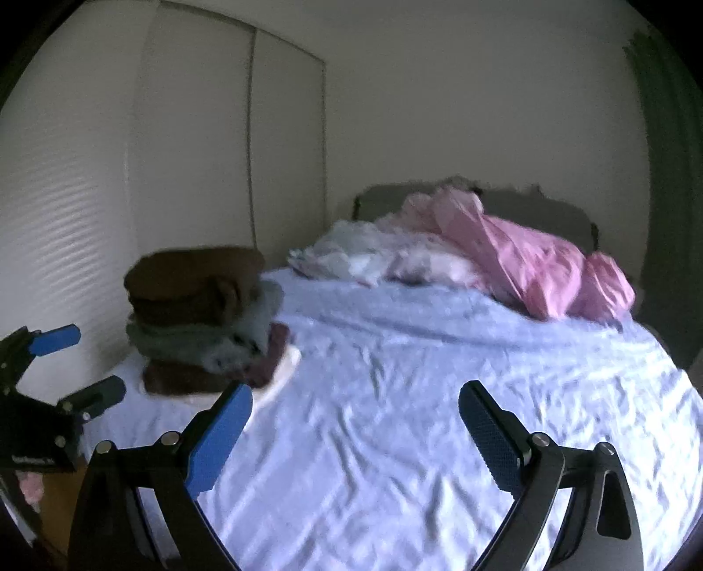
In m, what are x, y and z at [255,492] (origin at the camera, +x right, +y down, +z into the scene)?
(-0.146, 0.282, 0.313)

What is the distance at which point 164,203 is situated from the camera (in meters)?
1.103

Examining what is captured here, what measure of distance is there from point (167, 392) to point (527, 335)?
85.6cm

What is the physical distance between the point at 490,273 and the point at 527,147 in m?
1.562

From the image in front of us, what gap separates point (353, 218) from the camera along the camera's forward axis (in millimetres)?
2125

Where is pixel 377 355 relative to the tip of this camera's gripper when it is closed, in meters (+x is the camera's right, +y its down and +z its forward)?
(0.053, 0.083, 0.482)

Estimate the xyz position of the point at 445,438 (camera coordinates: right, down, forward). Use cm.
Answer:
(15.2, 22.5, 39.6)

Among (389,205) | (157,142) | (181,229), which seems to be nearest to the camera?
(157,142)

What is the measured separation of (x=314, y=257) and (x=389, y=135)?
1.515 metres

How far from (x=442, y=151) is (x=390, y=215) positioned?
3.083 feet

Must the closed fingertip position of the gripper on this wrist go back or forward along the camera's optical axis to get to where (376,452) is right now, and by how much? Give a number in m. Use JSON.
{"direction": "forward", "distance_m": 0.253}

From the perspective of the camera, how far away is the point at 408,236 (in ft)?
3.326

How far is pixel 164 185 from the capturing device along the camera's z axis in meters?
1.071

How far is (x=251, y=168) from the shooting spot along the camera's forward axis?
1580mm

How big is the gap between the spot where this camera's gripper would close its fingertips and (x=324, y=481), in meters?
0.313

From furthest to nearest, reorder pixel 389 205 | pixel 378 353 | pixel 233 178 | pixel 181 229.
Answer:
pixel 389 205, pixel 233 178, pixel 181 229, pixel 378 353

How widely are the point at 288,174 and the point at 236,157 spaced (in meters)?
0.536

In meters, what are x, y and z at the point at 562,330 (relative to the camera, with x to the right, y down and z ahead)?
(0.608, 0.081, 0.621)

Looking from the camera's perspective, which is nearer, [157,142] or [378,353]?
[378,353]

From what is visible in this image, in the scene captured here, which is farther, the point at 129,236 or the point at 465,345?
the point at 129,236

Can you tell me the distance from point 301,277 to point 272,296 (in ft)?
1.921

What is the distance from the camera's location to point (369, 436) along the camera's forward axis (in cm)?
41.5

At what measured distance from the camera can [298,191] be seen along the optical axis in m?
2.073

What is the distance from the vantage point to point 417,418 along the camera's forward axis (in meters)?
0.442

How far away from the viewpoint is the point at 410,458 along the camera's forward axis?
0.367 meters

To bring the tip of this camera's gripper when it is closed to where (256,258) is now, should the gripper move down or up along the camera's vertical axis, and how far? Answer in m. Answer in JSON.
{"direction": "up", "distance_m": 0.120}

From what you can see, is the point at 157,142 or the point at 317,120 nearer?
the point at 157,142
